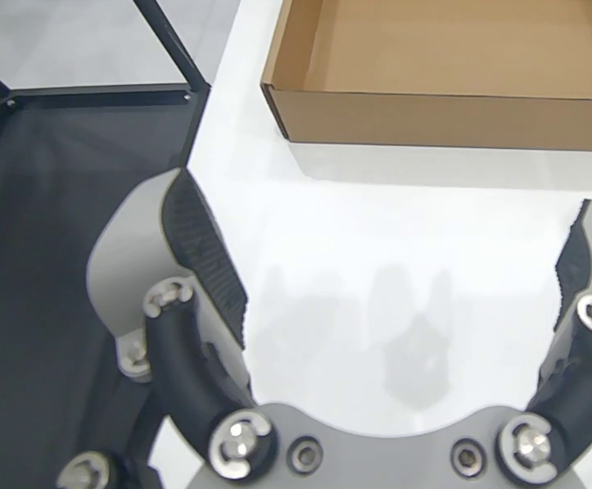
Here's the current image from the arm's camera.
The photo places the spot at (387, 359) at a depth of 25.1 cm.
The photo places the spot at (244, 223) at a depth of 30.4 cm.
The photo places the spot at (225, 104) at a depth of 34.8 cm.
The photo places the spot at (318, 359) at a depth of 26.1 cm.
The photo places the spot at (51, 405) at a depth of 48.8 cm.
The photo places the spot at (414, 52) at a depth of 32.9 cm.
